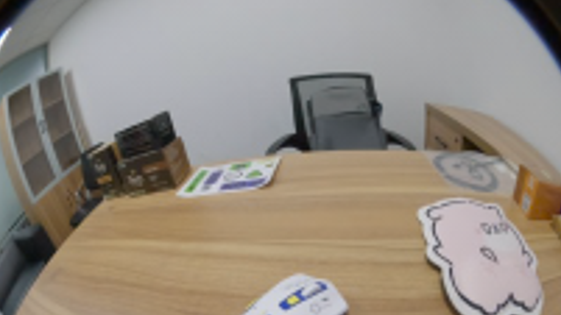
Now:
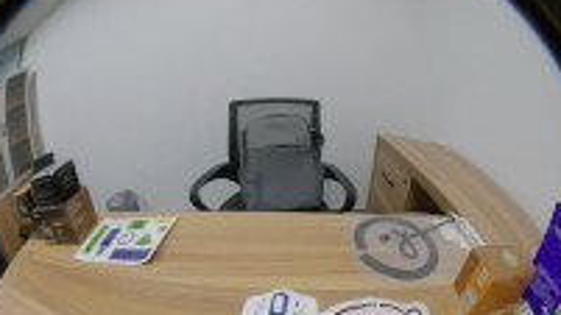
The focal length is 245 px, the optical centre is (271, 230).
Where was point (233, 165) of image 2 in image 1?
[300, 135]
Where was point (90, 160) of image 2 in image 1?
hidden
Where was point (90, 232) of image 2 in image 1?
[188, 178]
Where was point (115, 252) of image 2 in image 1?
[225, 185]
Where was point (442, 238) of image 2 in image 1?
[497, 170]
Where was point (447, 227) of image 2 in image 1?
[499, 164]
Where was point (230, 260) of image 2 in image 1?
[344, 178]
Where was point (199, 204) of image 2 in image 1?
hidden
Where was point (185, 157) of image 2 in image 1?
[245, 136]
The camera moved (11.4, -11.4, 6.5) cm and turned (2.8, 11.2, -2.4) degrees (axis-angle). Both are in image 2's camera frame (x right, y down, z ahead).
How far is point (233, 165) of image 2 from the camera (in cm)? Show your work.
Match in image 1: (300, 135)
Lens distortion: too large to triangulate
Depth ~ 113.0 cm
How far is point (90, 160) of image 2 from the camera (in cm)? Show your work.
Match in image 1: hidden, so can't triangulate
Depth ~ 168.0 cm
